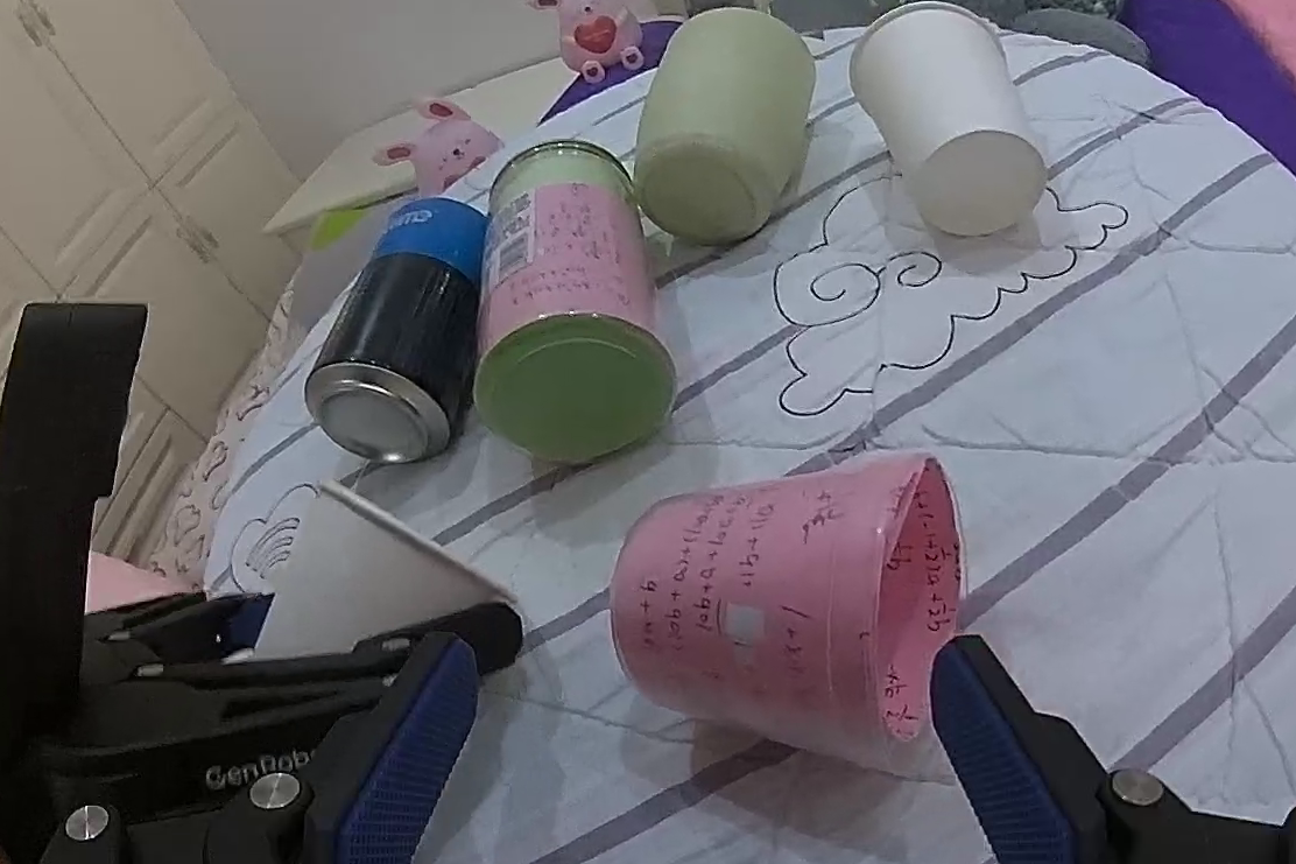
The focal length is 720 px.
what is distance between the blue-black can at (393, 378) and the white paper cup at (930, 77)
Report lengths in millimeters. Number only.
234

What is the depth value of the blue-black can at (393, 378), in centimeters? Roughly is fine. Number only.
25

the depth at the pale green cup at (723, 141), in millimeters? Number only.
266

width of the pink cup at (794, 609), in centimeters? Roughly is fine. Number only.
6

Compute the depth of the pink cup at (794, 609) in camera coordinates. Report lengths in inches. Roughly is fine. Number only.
5

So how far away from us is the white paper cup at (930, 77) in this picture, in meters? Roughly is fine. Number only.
0.24

